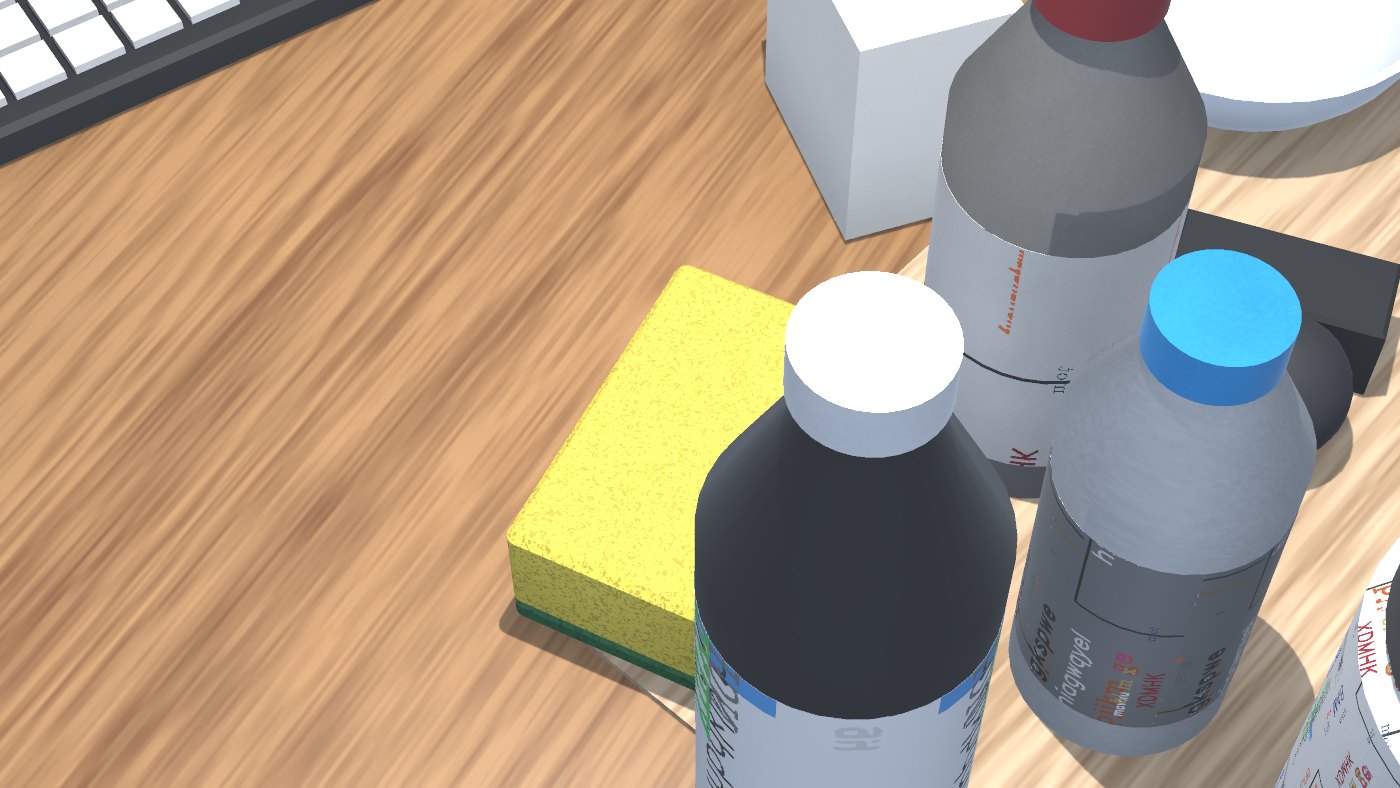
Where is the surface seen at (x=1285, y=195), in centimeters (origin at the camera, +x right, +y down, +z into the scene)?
(17.1, -5.8, 64.2)

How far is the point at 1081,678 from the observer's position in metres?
0.514

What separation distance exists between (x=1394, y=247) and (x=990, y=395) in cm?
15.6

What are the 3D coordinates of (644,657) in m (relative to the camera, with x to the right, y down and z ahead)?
(-0.014, 0.065, 0.545)

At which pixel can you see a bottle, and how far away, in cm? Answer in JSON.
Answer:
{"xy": [1164, 510], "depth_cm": 45.5}

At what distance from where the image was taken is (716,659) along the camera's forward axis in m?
0.426

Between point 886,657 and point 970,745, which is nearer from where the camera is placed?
point 886,657

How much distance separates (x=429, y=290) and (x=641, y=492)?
0.120 meters

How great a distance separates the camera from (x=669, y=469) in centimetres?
54.1

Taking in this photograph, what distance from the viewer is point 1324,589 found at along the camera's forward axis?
0.563 m

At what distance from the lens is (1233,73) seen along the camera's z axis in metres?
0.666

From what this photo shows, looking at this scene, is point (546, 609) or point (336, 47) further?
point (336, 47)

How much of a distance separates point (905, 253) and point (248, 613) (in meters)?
0.211

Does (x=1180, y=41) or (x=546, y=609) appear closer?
(x=546, y=609)

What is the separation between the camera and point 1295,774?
1.487 ft

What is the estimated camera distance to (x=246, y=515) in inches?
22.82

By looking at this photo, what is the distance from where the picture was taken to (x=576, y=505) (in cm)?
53.5

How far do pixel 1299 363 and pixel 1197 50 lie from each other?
0.492 feet
